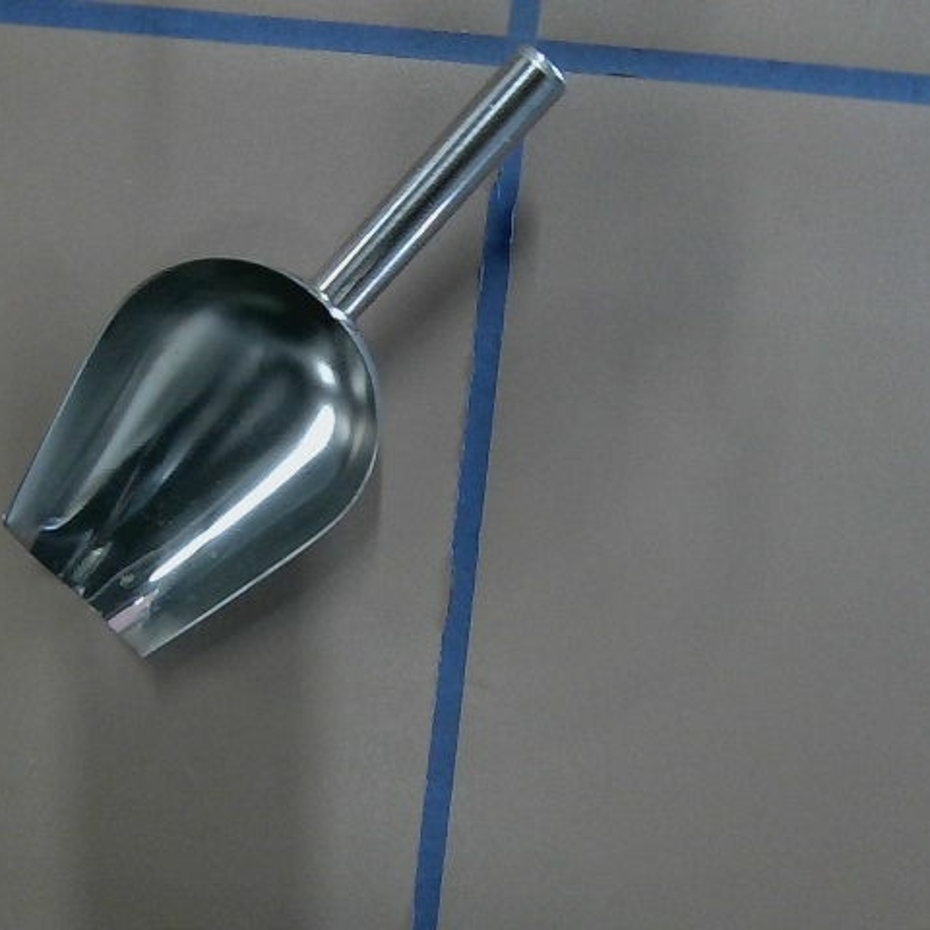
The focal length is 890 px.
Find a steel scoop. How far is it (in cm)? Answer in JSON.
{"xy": [212, 440], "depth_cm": 28.2}
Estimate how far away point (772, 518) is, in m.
0.31
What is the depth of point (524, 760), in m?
0.32
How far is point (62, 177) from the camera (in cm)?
29.8
